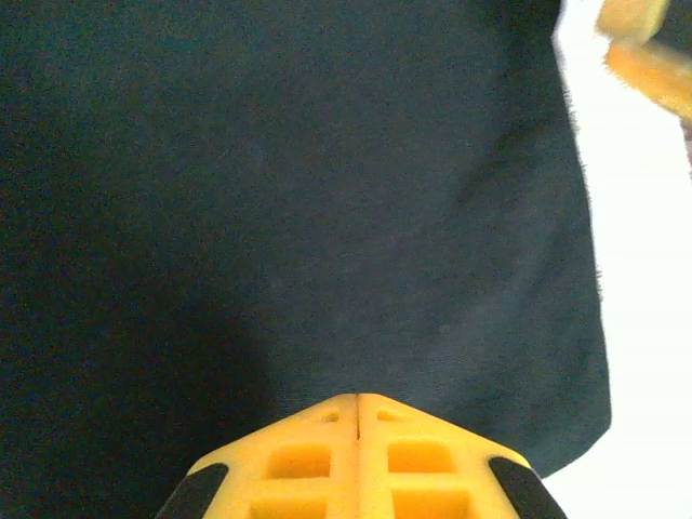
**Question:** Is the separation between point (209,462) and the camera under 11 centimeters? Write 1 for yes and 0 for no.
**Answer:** 1

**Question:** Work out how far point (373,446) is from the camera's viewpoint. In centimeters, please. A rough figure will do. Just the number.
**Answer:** 7

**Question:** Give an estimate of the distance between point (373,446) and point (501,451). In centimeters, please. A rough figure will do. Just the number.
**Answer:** 2

